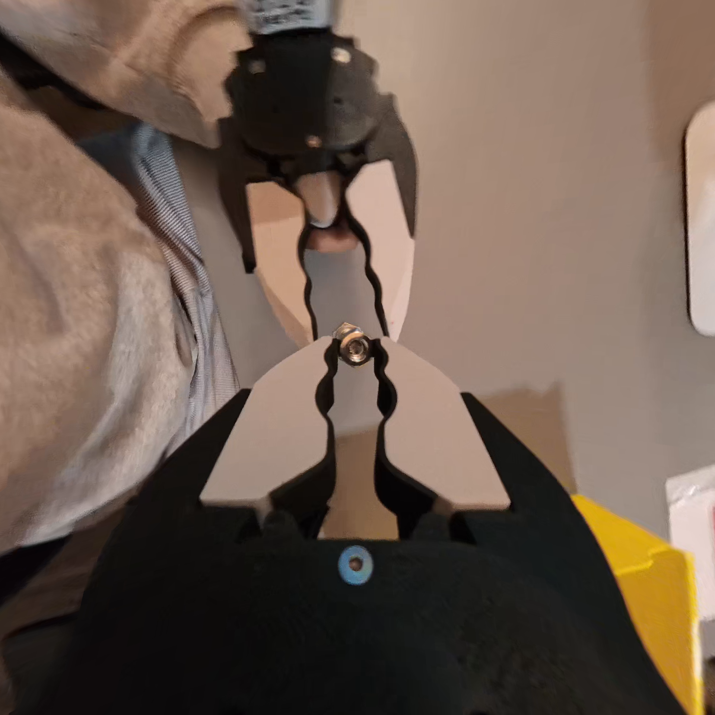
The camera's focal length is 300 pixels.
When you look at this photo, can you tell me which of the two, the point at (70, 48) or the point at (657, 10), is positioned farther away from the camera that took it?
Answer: The point at (657, 10)
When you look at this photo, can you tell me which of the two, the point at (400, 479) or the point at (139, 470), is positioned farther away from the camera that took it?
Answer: The point at (139, 470)
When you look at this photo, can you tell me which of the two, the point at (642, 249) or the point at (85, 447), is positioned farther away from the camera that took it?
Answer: The point at (642, 249)
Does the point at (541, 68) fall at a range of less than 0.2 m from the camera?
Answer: No
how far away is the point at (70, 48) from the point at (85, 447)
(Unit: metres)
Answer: 0.287 m
